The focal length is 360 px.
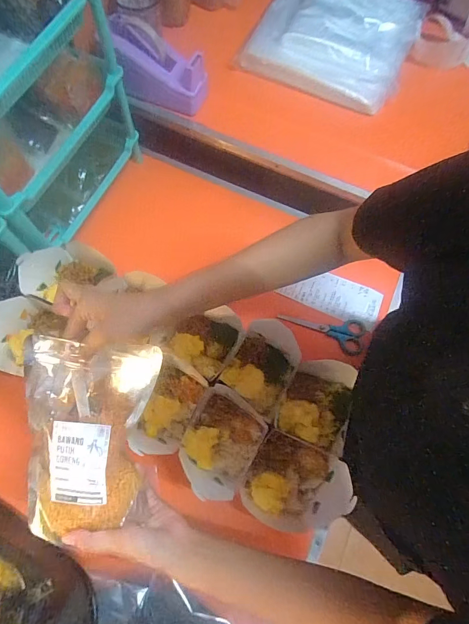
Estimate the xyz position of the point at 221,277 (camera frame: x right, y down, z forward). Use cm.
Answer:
(-1.5, -3.9, 40.0)

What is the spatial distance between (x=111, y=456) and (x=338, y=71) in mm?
756

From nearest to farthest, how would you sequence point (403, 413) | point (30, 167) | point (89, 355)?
1. point (89, 355)
2. point (403, 413)
3. point (30, 167)

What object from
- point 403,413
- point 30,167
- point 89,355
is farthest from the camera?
point 30,167

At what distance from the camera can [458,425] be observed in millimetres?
419

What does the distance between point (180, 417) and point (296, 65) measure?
0.685 meters

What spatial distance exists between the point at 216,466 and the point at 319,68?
73.5cm

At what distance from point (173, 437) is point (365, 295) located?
42.6 centimetres

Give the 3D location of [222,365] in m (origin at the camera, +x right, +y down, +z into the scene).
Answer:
(-0.021, 0.087, 0.587)

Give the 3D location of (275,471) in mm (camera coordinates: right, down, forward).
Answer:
(58, 231, 527)

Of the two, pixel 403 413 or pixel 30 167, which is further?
pixel 30 167

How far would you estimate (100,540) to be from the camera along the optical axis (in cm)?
38.2

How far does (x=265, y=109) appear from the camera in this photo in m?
0.720

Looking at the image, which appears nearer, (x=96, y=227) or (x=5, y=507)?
(x=5, y=507)

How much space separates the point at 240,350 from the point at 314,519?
0.832 ft

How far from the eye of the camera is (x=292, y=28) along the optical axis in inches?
26.78

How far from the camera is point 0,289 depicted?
1.843 feet

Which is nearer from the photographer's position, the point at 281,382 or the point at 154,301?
the point at 154,301

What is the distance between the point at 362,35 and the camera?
69.4cm

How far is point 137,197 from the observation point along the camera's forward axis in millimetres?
696

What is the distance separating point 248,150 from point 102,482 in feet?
1.896

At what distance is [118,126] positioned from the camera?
0.690 metres

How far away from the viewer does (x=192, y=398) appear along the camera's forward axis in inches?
22.13
